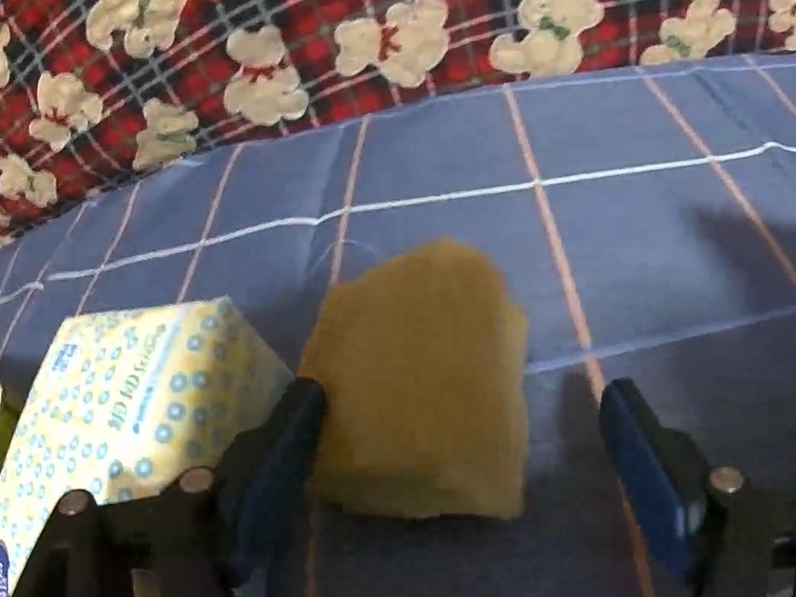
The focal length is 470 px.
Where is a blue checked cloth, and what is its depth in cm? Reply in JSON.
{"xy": [677, 224], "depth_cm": 17.8}
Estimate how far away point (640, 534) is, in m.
0.10
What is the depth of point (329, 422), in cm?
10.5
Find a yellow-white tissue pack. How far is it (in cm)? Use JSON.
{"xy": [135, 396], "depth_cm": 9.3}
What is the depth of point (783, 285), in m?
0.15
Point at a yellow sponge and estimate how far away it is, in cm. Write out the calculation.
Location: (415, 351)
Endpoints: (314, 378), (521, 378)
Size in the image = 521 − 314 = 207 px
Physical size ≈ 5.3 cm
Depth = focal length × physical size ÷ size in the image = 470 × 5.3 ÷ 207 = 12.0 cm
